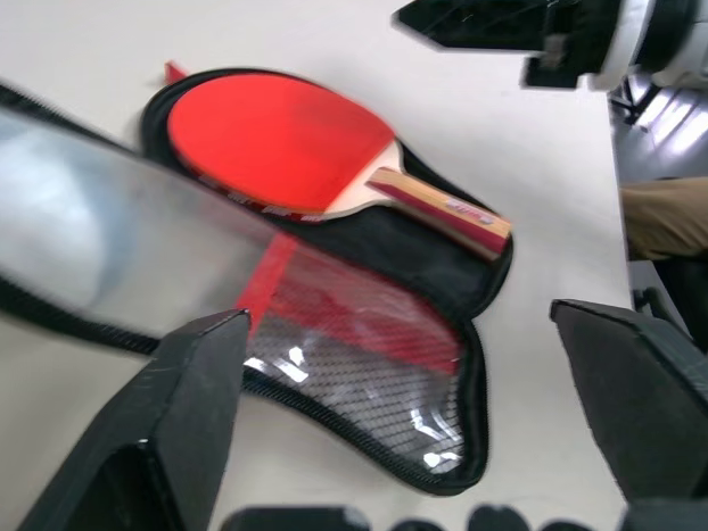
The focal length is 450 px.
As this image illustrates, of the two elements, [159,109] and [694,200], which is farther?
[694,200]

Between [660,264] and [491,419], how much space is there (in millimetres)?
891

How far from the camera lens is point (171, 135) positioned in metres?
0.275

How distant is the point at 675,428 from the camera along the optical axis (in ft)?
0.212

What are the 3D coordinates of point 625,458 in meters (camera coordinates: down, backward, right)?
(0.033, -0.076, 0.046)

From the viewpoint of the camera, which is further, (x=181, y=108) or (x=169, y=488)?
(x=181, y=108)

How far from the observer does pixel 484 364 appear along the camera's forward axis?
0.234 meters

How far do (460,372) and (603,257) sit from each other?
0.177 m

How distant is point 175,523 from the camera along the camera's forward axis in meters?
0.062

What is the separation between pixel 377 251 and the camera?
0.873 feet

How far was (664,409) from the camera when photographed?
0.220 ft

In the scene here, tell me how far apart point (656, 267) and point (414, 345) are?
3.004ft

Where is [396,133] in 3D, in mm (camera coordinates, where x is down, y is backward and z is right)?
(-105, -360, 34)

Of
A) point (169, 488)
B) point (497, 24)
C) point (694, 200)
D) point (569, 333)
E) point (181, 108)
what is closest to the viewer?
point (169, 488)

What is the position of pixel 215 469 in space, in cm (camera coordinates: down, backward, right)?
(3.5, -7.7, -2.4)

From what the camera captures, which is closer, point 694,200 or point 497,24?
point 497,24

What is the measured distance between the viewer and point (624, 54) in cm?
21.8

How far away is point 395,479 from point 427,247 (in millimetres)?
140

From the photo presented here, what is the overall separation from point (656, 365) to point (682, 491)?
0.018 m

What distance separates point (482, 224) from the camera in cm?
28.5

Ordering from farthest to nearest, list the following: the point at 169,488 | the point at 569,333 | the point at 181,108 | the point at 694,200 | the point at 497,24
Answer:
1. the point at 694,200
2. the point at 181,108
3. the point at 497,24
4. the point at 569,333
5. the point at 169,488

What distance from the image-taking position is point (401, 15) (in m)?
0.242

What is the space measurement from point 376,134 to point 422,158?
4.2cm
